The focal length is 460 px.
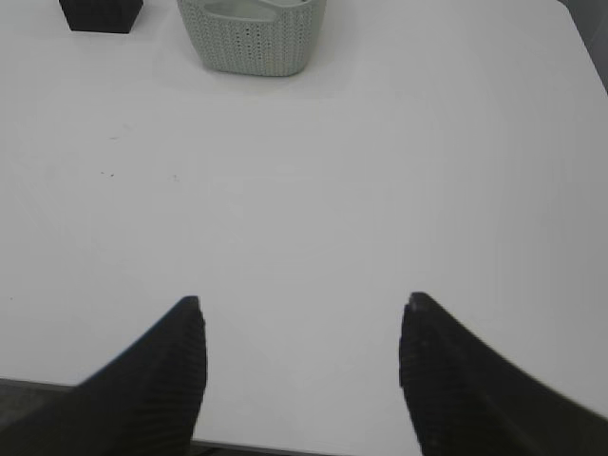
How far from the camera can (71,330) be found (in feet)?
1.13

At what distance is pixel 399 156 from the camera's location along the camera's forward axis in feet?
1.49

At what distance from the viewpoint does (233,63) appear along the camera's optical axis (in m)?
0.51

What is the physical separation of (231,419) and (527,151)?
14.36 inches

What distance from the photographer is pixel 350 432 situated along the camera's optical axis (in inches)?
12.12

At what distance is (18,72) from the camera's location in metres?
0.52

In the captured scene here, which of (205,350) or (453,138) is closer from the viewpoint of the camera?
(205,350)

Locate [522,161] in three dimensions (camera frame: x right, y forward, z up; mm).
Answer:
(209, 453, 47)

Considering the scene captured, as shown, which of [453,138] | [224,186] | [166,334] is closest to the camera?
[166,334]

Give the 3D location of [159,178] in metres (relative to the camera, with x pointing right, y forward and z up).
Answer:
(-0.136, 0.432, 0.030)

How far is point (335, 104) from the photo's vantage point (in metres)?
0.50

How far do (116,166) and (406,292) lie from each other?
287 millimetres

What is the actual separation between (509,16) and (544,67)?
106mm

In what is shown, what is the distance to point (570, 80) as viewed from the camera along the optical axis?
530 millimetres

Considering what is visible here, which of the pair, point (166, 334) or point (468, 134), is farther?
point (468, 134)

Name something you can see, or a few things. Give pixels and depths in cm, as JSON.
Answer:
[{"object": "basket", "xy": [252, 38], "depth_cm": 47.2}]

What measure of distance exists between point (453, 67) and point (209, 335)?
403mm

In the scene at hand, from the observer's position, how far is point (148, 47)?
0.55 m
